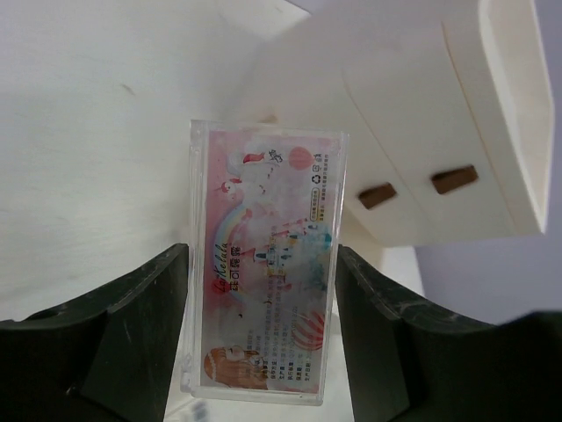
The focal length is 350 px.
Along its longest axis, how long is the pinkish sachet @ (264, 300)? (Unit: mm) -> 110 mm.
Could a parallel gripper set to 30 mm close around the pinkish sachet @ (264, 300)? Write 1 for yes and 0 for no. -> 0
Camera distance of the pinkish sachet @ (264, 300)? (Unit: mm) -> 136 mm.
